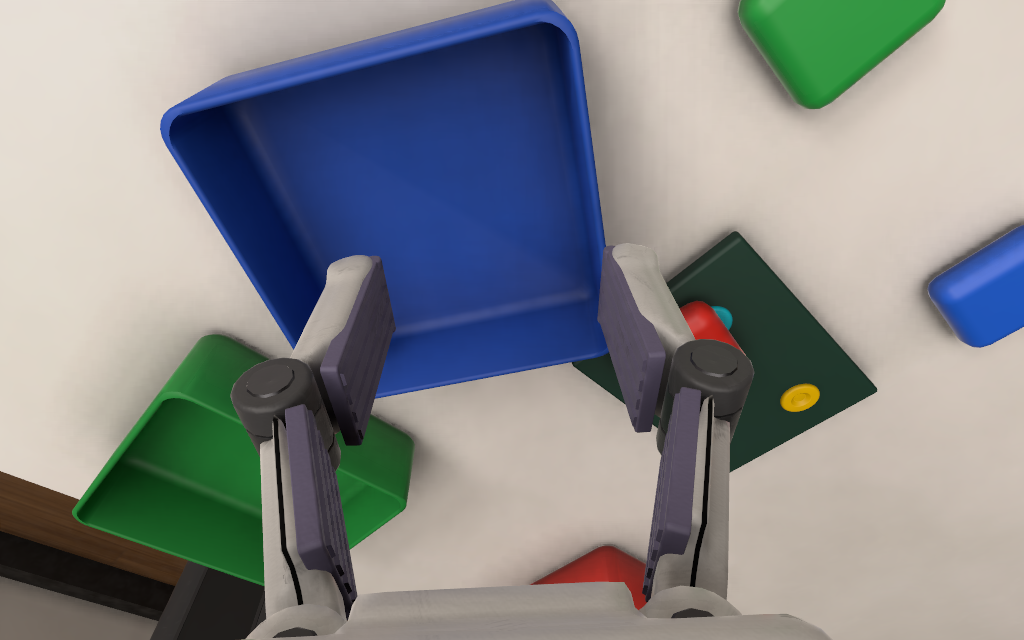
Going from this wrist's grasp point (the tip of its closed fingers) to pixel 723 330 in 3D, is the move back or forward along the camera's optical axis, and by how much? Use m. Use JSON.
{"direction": "forward", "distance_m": 0.101}

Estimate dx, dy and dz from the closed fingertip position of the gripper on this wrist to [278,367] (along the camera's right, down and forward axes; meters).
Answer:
(-0.041, 0.011, -0.034)

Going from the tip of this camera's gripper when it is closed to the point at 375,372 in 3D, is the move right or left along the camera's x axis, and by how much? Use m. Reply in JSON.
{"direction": "left", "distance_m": 0.029}

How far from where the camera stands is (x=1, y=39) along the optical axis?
18.3 centimetres

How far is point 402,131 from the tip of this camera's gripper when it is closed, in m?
0.105

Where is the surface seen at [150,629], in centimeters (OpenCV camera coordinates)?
(-128.3, 109.9, 186.4)

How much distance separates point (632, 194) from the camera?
225 mm

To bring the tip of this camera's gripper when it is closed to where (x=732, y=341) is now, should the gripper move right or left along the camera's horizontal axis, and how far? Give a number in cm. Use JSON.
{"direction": "right", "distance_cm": 10.6}

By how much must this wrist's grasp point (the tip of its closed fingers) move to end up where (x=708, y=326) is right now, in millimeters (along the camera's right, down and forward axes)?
(91, 5, 96)

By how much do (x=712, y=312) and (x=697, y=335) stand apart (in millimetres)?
12

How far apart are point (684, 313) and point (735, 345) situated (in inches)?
1.23

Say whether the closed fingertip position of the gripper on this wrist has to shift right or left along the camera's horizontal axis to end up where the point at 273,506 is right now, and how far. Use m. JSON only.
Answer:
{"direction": "left", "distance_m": 0.035}

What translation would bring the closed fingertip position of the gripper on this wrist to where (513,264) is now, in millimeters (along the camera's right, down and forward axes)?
(5, -24, 104)

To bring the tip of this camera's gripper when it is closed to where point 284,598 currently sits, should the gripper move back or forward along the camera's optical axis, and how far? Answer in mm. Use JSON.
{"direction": "back", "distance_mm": 61}

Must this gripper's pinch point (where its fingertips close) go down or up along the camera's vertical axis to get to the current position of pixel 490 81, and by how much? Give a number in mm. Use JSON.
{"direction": "up", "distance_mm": 86}

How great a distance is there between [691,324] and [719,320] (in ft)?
0.048

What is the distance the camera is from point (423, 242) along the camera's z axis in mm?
232

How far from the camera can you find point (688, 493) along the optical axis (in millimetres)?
79

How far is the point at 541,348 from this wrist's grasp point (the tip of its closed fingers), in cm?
9.6

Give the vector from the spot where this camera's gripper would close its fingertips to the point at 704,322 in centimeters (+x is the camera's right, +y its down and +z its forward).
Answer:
(8.9, 0.3, 9.6)
